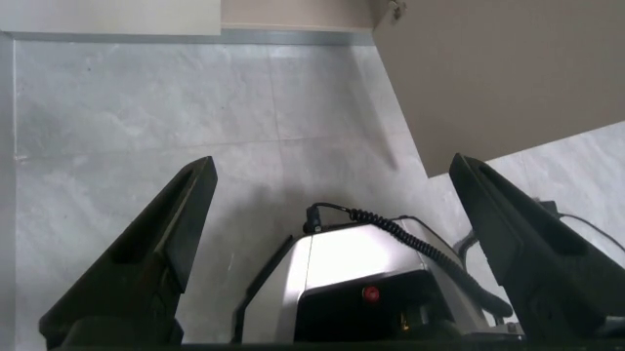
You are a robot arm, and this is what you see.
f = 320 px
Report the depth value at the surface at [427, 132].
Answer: 0.716 metres
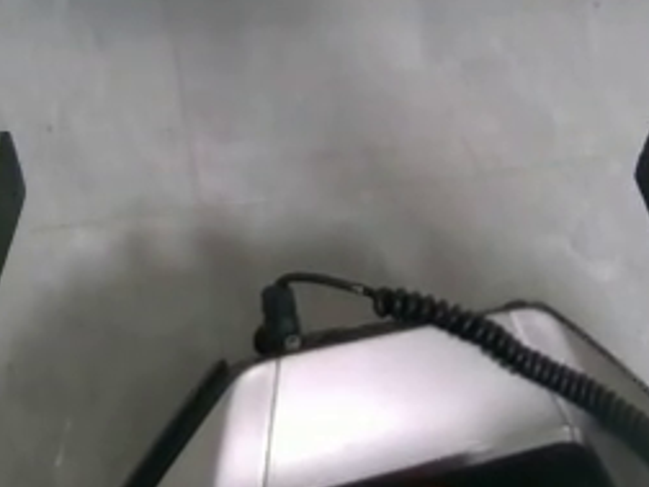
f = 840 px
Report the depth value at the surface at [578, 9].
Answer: 0.971 metres
